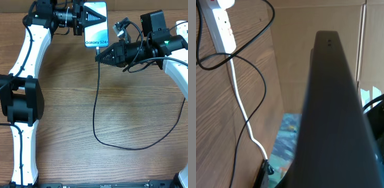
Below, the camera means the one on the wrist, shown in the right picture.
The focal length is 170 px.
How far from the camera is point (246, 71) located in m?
0.594

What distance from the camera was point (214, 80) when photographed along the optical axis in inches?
16.89

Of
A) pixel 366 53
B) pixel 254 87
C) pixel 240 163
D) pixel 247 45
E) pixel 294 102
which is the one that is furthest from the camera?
pixel 294 102

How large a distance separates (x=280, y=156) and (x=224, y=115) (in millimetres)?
967

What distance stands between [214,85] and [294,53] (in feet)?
1.768

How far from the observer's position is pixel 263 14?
75.2cm

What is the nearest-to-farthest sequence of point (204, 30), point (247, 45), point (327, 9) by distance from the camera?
1. point (247, 45)
2. point (204, 30)
3. point (327, 9)

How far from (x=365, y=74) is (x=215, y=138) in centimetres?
77.5

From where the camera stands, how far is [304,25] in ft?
2.661

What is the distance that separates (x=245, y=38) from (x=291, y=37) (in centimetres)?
31.8

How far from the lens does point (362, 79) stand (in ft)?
2.960

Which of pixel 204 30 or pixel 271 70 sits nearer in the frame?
pixel 204 30

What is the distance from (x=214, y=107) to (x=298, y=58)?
56.7cm

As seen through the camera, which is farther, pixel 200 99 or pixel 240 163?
pixel 240 163

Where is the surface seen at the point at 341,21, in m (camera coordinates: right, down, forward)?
(0.239, -0.341, 0.770)

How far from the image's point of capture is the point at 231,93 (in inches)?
19.68

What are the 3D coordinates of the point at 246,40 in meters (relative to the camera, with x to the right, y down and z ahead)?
(-0.143, -0.181, 0.599)

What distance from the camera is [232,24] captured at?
1.676 ft

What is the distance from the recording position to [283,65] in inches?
36.83

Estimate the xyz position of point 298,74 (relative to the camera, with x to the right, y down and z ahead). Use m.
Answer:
(0.050, -0.106, 0.949)

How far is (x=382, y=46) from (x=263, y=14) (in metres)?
0.587

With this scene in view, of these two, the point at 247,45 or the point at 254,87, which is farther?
the point at 254,87

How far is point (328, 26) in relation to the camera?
79.3 cm
